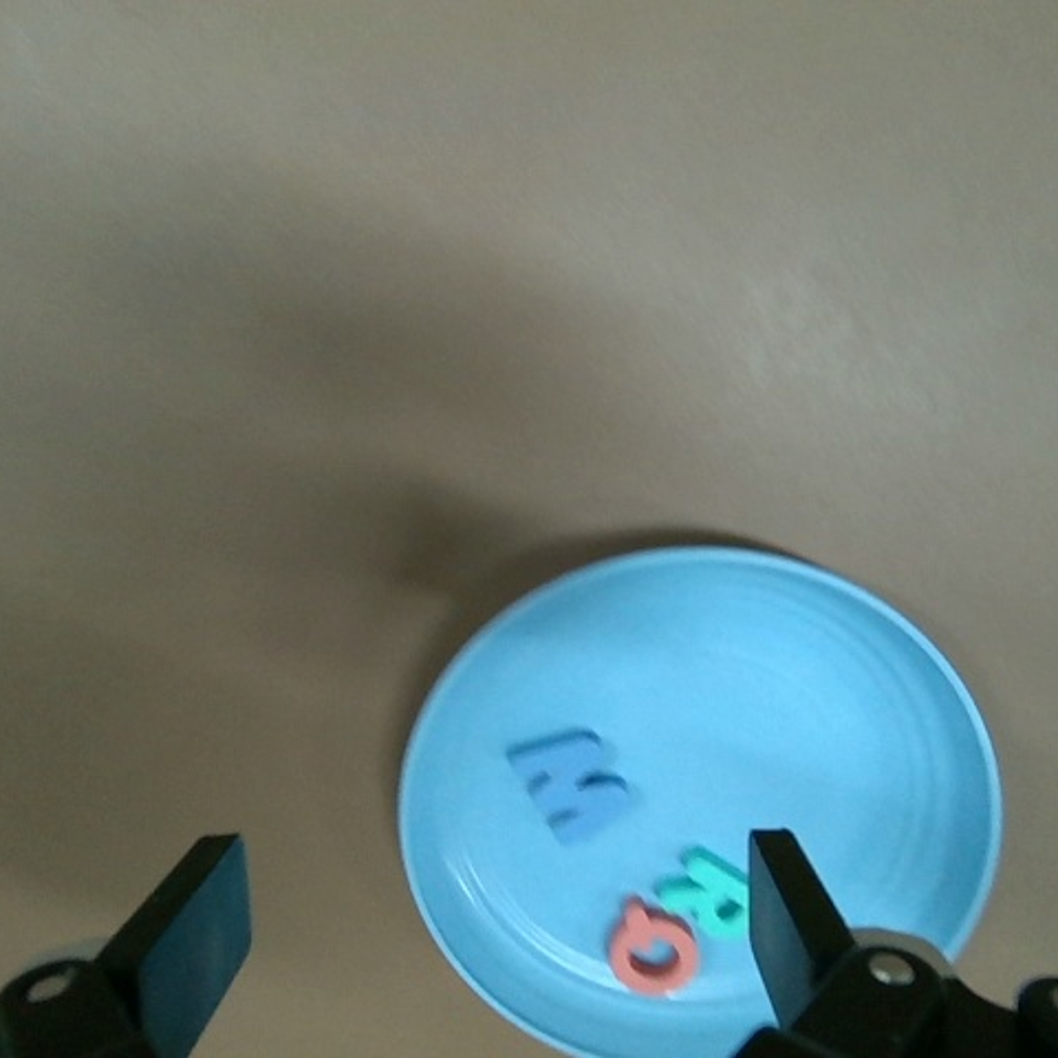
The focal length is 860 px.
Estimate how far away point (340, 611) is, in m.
0.293
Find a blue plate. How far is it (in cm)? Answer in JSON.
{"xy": [772, 662], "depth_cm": 28.5}
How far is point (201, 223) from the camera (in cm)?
26.5
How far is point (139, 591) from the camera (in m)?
0.296
